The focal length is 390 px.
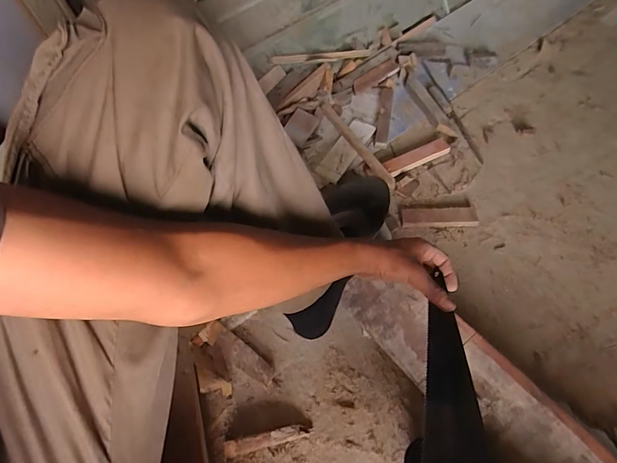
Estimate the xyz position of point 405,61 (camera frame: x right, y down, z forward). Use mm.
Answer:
(246, -430, 976)

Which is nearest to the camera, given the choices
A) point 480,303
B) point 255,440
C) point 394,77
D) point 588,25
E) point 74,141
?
point 74,141

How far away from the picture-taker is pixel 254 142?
0.36 meters

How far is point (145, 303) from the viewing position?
26.6 centimetres

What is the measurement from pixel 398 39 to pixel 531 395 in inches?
34.82

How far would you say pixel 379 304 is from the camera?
63.1 centimetres

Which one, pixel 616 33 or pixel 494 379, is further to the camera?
pixel 616 33

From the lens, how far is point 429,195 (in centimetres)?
82.1

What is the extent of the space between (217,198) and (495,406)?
0.48 m

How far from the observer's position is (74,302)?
0.23 m

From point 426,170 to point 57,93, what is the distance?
2.403 feet

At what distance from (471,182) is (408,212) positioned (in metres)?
0.16

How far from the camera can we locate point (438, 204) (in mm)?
816

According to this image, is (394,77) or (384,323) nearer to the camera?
(384,323)

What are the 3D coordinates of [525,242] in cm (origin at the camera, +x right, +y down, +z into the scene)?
(42.6, 2.1, 75.8)

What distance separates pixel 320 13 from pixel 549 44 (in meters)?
0.61

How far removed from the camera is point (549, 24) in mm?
1058

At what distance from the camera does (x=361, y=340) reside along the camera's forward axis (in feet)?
2.24

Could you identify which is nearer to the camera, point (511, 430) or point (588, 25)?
point (511, 430)

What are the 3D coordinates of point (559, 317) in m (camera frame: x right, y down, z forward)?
(0.446, 0.153, 0.689)

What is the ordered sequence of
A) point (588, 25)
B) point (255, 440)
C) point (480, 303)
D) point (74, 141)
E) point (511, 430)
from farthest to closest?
point (588, 25) → point (480, 303) → point (255, 440) → point (511, 430) → point (74, 141)

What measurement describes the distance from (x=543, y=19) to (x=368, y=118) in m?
0.61

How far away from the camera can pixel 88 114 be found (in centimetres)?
25.7
